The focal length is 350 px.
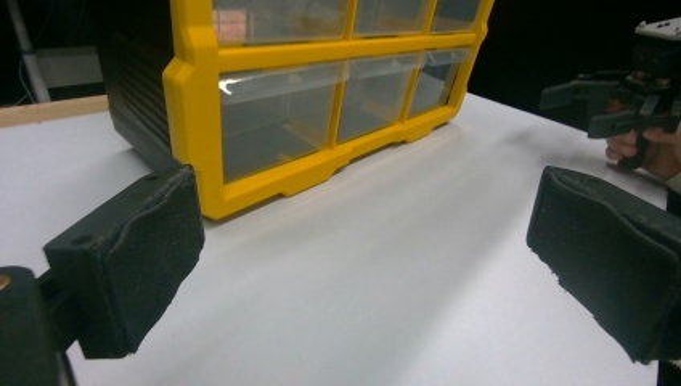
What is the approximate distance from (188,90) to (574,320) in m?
0.278

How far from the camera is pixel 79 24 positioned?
4.703ft

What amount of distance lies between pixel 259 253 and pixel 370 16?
0.208m

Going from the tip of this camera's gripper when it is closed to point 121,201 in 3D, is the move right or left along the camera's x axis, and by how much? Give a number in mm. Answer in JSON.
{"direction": "left", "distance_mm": 50}

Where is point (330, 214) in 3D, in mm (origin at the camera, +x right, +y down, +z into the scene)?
(-9, 18, 288)

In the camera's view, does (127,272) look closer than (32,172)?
Yes

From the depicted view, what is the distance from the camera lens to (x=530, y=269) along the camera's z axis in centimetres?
26.8

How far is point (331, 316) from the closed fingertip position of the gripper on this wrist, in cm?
12.5

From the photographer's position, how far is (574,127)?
580mm

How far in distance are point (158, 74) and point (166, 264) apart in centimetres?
17.2

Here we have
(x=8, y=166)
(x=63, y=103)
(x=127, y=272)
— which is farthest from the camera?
(x=63, y=103)

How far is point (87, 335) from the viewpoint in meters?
0.063

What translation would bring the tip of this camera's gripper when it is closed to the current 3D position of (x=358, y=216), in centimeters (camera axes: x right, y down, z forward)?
(1.1, 2.4, 18.4)

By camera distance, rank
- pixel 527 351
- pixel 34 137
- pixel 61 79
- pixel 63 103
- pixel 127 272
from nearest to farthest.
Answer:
1. pixel 127 272
2. pixel 527 351
3. pixel 34 137
4. pixel 63 103
5. pixel 61 79

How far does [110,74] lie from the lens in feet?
0.870

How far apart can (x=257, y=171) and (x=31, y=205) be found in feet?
0.523

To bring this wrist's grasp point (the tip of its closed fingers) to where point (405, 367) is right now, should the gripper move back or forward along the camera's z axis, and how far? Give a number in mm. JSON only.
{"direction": "forward", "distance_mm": 77}

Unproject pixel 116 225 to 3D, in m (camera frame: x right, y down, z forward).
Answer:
(-0.041, 0.006, 0.063)

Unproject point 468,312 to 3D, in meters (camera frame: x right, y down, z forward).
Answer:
(0.082, 0.076, 0.222)

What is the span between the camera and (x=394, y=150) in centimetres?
40.8

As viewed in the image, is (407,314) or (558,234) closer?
(558,234)

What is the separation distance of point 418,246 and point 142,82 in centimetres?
22.6

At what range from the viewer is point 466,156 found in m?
0.422

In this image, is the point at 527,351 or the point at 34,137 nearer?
the point at 527,351

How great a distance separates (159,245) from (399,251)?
20.8 centimetres

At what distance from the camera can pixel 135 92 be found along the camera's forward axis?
0.782 ft

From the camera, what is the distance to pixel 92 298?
0.197ft
